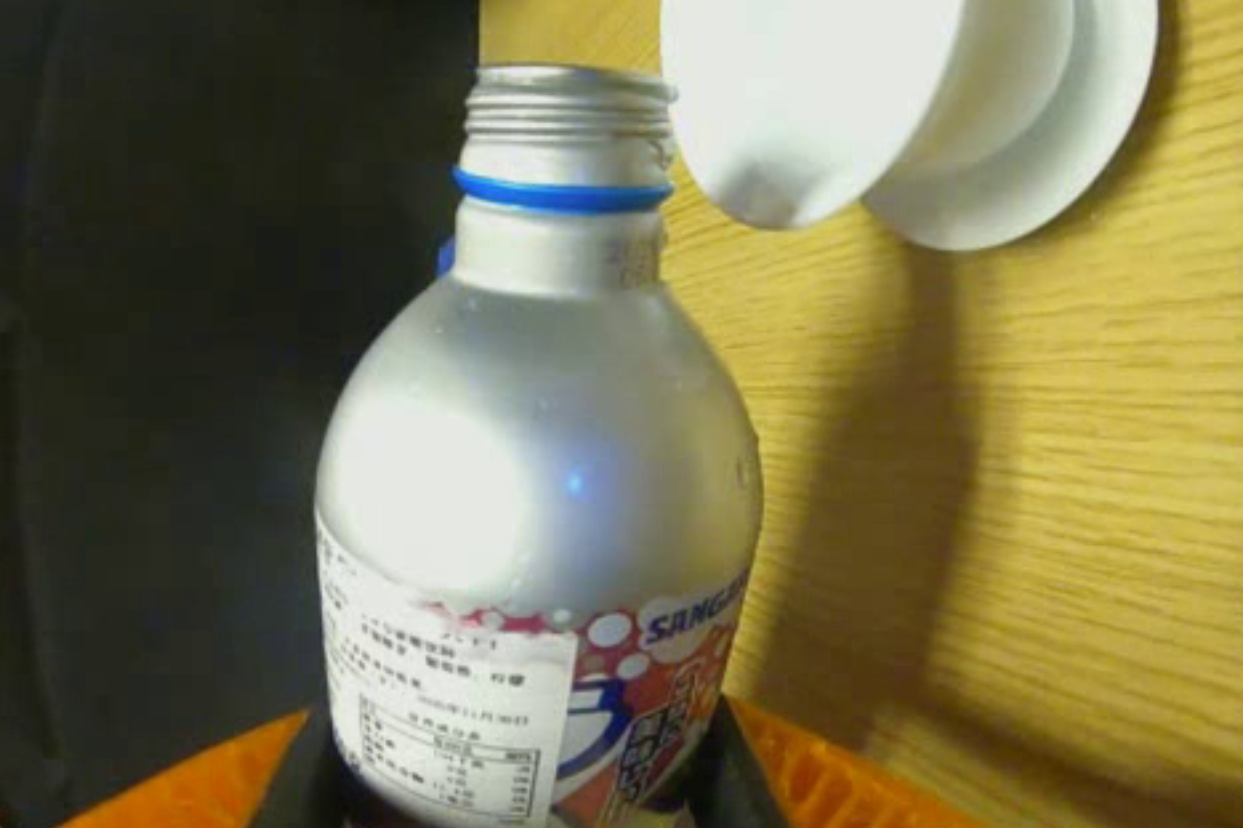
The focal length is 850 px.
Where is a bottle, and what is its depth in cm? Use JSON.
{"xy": [541, 451], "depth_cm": 8.8}
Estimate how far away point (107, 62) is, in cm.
50.0
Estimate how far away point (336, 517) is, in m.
0.099
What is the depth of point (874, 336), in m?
0.182
